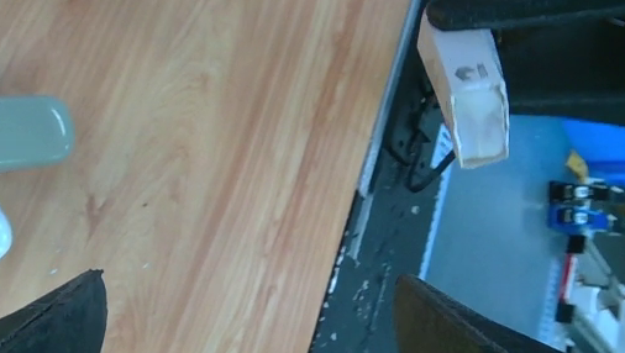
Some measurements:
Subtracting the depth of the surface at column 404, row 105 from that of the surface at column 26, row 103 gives -29.4 centimetres.
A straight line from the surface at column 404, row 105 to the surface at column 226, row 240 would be 22.7 centimetres long.
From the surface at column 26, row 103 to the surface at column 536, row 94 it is 18.8 centimetres.
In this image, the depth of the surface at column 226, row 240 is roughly 34.2 centimetres.
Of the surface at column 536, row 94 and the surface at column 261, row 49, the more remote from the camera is the surface at column 261, row 49.
